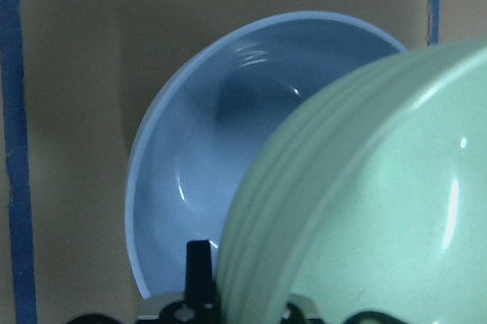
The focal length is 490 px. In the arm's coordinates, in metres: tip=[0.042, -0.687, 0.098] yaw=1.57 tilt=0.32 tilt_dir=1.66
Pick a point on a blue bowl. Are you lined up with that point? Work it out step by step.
Blue bowl: at (204, 128)
Spot straight below the gripper: (158, 205)
Offset right in the image ≈ 0.028 m
Offset up in the image ≈ 0.033 m
Image right, in the arm's axes = (cos(yaw), sin(yaw)) = (cos(1.57), sin(1.57)) = (0.001, 1.000)
Image up, in the arm's axes = (-sin(yaw), cos(yaw)) = (-1.000, 0.001)
Move = offset right × image right + offset up × image up = 0.028 × (0.001, 1.000) + 0.033 × (-1.000, 0.001) = (-0.033, 0.028) m
Target = tip + move = (0.042, -0.687) + (-0.033, 0.028) = (0.009, -0.659) m
Length of the move = √((-0.033)² + 0.028²) = 0.043 m
Lined up (within 0.02 m)? 0.043 ≥ 0.02, so no
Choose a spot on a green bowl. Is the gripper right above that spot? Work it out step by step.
Green bowl: at (376, 202)
Spot straight below the gripper: (158, 205)
Offset right in the image ≈ 0.059 m
Offset up in the image ≈ 0.017 m
Image right, in the arm's axes = (cos(yaw), sin(yaw)) = (cos(1.57), sin(1.57)) = (0.001, 1.000)
Image up, in the arm's axes = (-sin(yaw), cos(yaw)) = (-1.000, 0.001)
Move = offset right × image right + offset up × image up = 0.059 × (0.001, 1.000) + 0.017 × (-1.000, 0.001) = (-0.017, 0.059) m
Target = tip + move = (0.042, -0.687) + (-0.017, 0.059) = (0.025, -0.628) m
Length of the move = √((-0.017)² + 0.059²) = 0.061 m
Lined up (within 0.02 m)? 0.061 ≥ 0.02, so no
